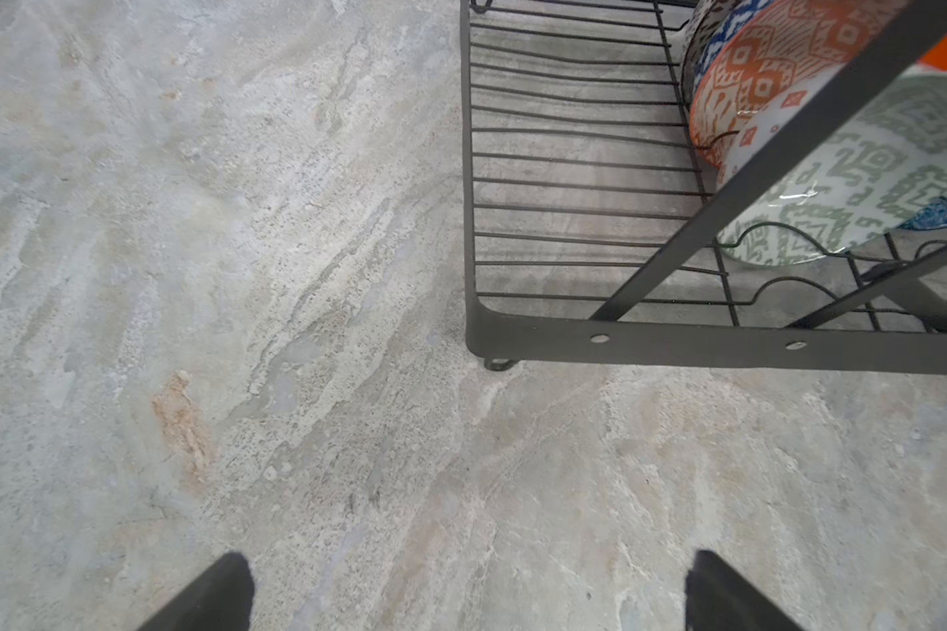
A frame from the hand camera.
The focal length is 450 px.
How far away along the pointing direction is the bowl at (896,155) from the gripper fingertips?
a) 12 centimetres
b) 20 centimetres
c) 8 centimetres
b
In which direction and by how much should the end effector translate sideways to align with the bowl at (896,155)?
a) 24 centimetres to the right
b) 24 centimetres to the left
a
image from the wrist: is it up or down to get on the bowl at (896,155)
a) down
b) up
b
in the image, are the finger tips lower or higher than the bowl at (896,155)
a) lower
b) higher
a
